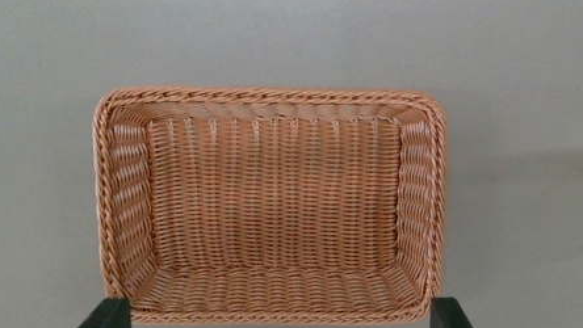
Operator: How far ahead of the fingertips, along the gripper's axis, is the brown basket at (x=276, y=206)? Use cm. A rough figure will do.
Robot: Estimated 40 cm.
Operator: With a tolerance of 5 cm, is the gripper pointed at the brown basket? Answer yes or no.
Robot: No
